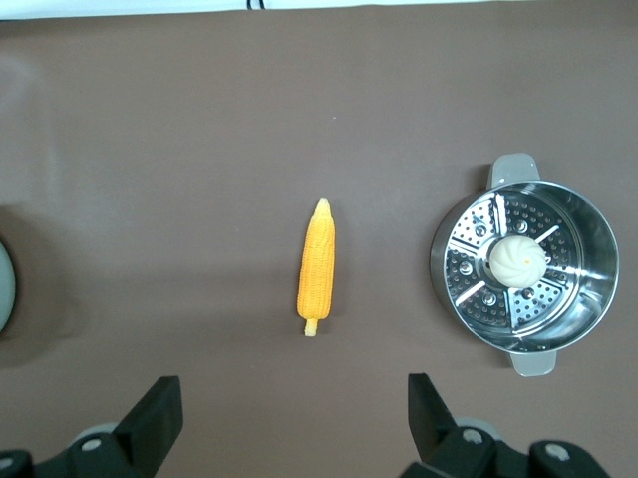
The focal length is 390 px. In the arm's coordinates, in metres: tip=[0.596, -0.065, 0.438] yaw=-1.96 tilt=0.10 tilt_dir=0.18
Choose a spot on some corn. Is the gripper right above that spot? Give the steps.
Corn: at (319, 271)
Spot straight below the gripper: (326, 271)
Gap right in the image ≈ -0.010 m
Gap up in the image ≈ 0.000 m
Image right, in the arm's axes = (cos(yaw), sin(yaw)) = (cos(-1.96), sin(-1.96)) = (-0.379, -0.925)
Image up, in the arm's axes = (-sin(yaw), cos(yaw)) = (0.925, -0.379)
Move = gap right × image right + gap up × image up = -0.010 × (-0.379, -0.925) + 0.000 × (0.925, -0.379) = (0.004, 0.009) m
Goal = tip + move = (0.596, -0.065) + (0.004, 0.009) = (0.600, -0.056) m
Distance to move = √(0.004² + 0.009²) = 0.010 m
Lined up (within 0.02 m)? 0.010 < 0.02, so yes
